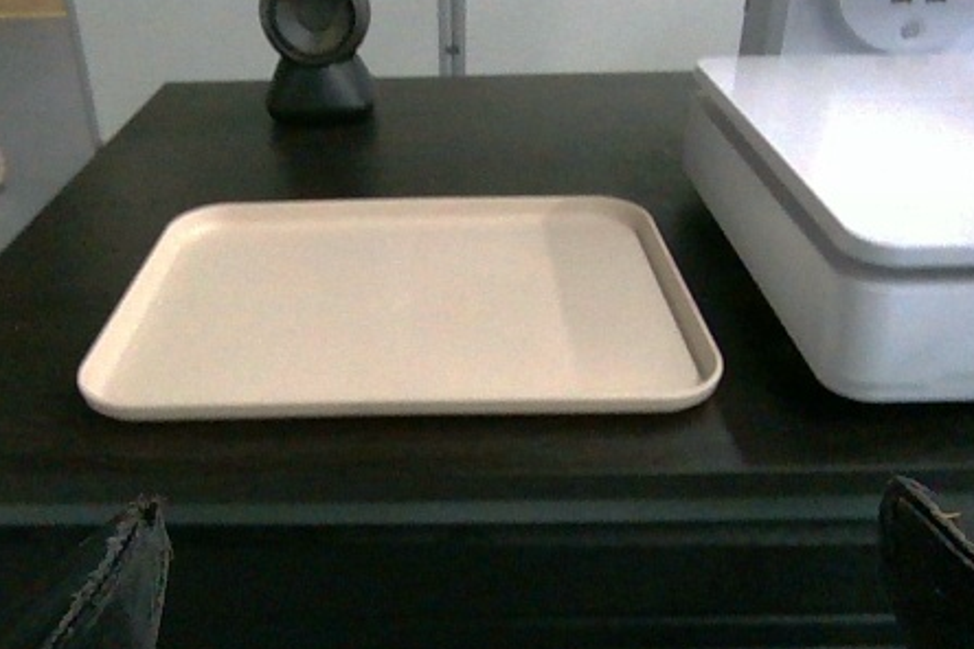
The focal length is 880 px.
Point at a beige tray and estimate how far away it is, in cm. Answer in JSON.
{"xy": [446, 303], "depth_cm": 48.5}
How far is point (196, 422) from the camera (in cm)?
40.2
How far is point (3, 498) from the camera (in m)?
0.376
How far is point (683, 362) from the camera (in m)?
0.427
